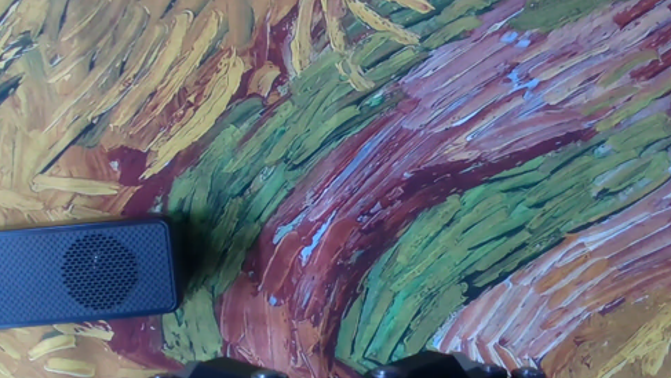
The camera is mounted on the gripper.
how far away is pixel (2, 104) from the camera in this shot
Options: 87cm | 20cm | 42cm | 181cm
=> 42cm
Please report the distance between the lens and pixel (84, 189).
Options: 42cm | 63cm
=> 42cm
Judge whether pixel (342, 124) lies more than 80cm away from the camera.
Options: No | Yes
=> No
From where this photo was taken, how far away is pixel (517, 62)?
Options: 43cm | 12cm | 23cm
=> 43cm
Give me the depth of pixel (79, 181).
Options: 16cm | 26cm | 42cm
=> 42cm
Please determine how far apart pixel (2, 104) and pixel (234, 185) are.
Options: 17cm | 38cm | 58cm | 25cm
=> 17cm
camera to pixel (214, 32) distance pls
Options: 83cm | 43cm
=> 43cm
